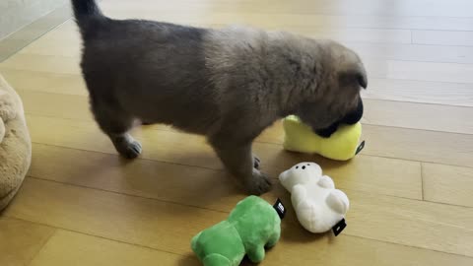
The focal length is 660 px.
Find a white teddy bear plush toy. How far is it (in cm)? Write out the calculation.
Location: (314, 197)
Endpoints: (293, 166), (340, 231)
Span in pixels = sqrt((340 - 293)^2 + (231 - 166)^2) = 80 px
Actual span ≈ 11.0 cm
Depth = focal length * actual span / span in pixels = 660 * 11.0 / 80 = 90.8 cm
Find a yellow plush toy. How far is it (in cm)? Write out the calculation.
Location: (320, 144)
Endpoints: (285, 135), (363, 145)
Span in pixels = sqrt((363 - 285)^2 + (145 - 135)^2) = 79 px
Actual span ≈ 12.0 cm
Depth = focal length * actual span / span in pixels = 660 * 12.0 / 79 = 100.3 cm
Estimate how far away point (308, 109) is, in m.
0.949
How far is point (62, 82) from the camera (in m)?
1.284
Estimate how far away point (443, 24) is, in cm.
135.7
